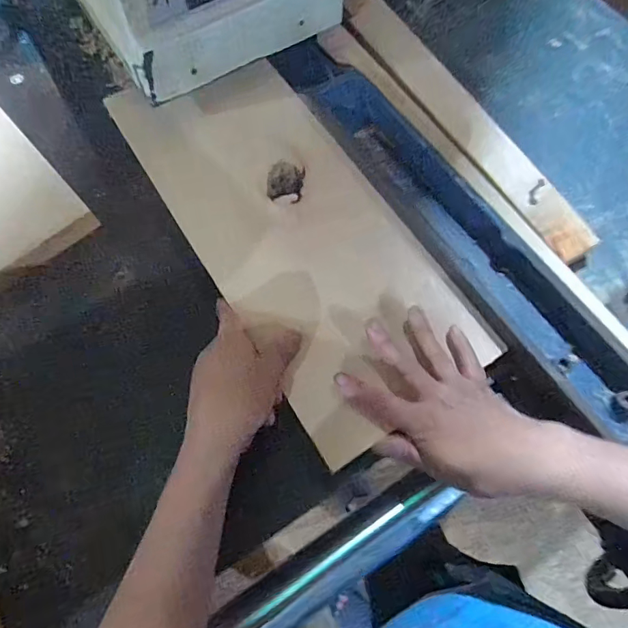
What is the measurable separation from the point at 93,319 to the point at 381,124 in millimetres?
329

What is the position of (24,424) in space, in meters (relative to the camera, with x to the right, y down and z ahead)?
(-0.238, 0.091, 0.360)

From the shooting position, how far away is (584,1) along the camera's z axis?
0.535 metres

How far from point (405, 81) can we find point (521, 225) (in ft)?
0.673

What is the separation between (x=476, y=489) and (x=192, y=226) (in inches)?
12.32

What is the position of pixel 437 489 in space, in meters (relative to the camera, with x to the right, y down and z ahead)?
(0.098, 0.139, 0.347)

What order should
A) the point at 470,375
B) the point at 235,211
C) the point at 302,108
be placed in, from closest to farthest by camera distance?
the point at 470,375, the point at 235,211, the point at 302,108

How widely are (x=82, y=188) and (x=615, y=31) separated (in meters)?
0.622

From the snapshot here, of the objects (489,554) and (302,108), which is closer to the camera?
(302,108)

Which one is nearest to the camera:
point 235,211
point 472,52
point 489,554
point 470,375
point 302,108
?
point 470,375

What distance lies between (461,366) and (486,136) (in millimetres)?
237

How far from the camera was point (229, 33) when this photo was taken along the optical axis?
1.339 ft

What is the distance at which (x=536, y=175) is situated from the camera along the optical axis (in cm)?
40.7

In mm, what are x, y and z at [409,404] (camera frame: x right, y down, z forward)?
(70, 67, 322)

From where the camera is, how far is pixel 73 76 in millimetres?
508

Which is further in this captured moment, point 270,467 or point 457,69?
point 457,69

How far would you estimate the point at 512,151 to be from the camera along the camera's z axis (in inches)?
16.52

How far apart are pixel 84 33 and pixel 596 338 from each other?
642mm

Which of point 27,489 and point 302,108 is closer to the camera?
point 27,489

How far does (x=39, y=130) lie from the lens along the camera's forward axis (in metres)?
0.476

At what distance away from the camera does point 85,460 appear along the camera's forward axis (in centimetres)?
35.5

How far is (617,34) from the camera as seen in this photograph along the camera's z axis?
0.509 meters

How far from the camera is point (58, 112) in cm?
48.9
